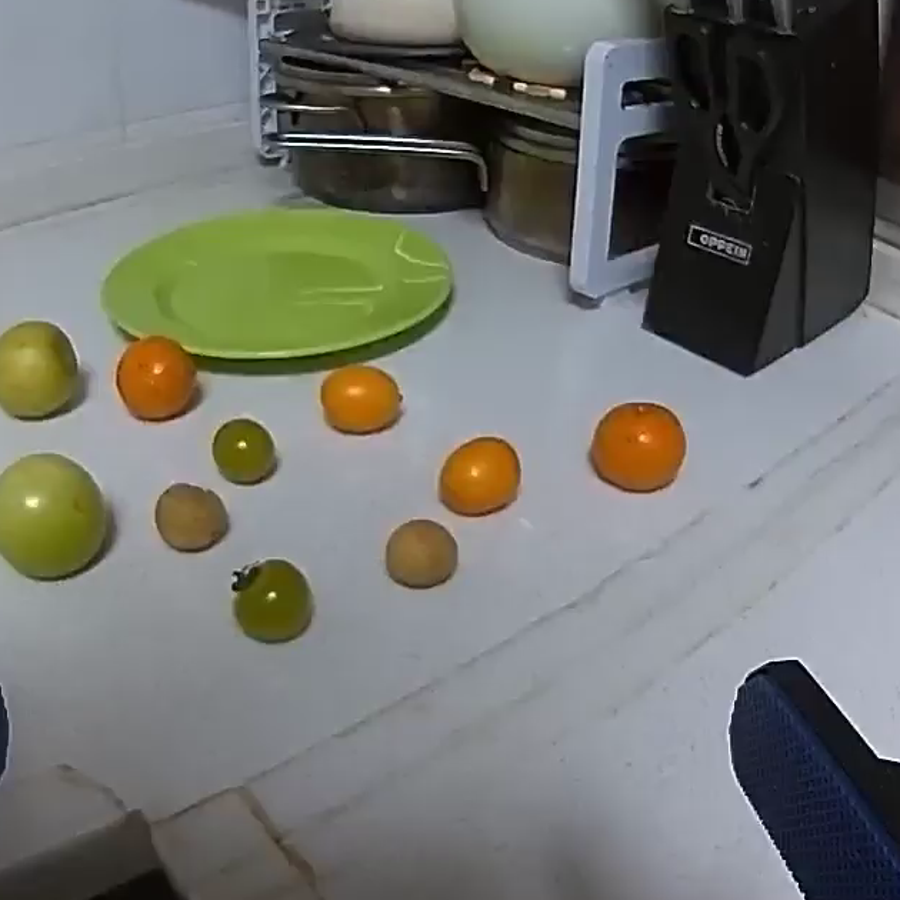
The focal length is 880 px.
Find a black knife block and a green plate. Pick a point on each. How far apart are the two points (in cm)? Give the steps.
Black knife block: at (766, 249), depth ≈ 44.7 cm
Green plate: at (282, 280), depth ≈ 58.0 cm
Difference in the image plane ≈ 27.7 cm
Depth difference = 58.0 - 44.7 = 13.3 cm
Distance = sqrt(difference in the image plane^2 + depth difference^2) = sqrt(27.7^2 + 13.3^2) = 30.7 cm
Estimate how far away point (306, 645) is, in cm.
31.5
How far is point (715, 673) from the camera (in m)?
0.30
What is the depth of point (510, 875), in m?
0.23
